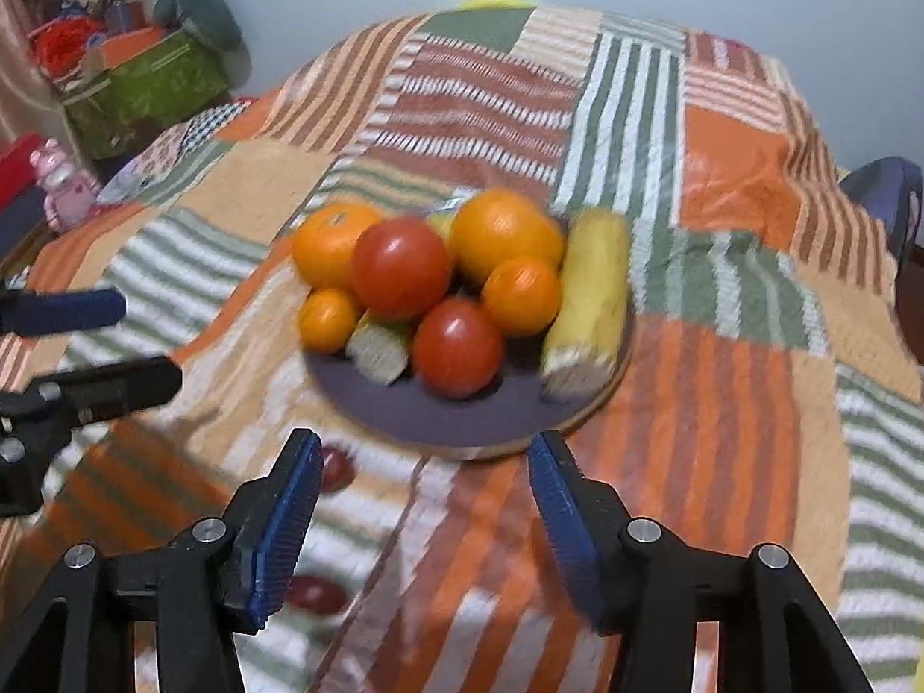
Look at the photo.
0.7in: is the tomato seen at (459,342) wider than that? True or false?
true
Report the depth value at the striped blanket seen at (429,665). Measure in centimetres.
14.5cm
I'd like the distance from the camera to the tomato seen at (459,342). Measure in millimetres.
213mm
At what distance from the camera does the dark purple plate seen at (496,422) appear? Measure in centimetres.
21.4cm
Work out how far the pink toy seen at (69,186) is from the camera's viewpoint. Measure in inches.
28.0in
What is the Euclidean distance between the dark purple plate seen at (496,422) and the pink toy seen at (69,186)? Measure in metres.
0.968m
